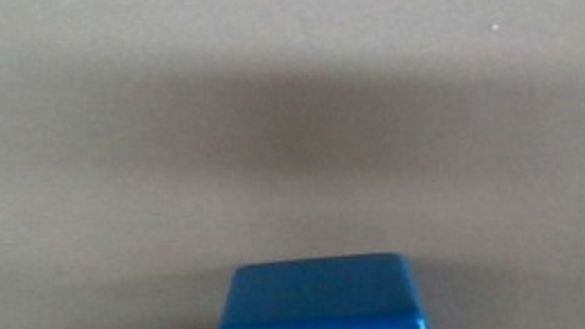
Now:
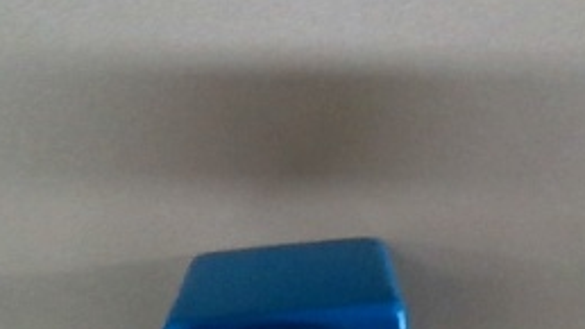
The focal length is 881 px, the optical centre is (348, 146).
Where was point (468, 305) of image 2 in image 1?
[474, 302]
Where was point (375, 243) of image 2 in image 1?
[384, 241]
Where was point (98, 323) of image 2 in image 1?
[116, 313]
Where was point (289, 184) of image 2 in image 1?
[302, 183]
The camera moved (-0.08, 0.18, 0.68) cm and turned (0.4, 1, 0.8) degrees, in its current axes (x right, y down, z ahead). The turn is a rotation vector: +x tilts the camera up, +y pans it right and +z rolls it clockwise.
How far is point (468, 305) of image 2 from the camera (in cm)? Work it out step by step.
Same point in image 1: (474, 302)
Lens distortion: small
Corrected for the turn = (474, 302) rotated by (-0.4, -1, -0.8) degrees = (461, 306)
Parallax in x = 461 - 468 = -7 px, too small to triangulate
Depth ≈ 22.7 cm
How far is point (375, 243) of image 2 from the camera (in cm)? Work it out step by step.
Same point in image 1: (384, 241)
Lens distortion: small
Corrected for the turn = (384, 241) rotated by (-0.4, -1, -0.8) degrees = (370, 247)
Parallax in x = 370 - 375 = -5 px, too small to triangulate
Depth ≈ 21.9 cm
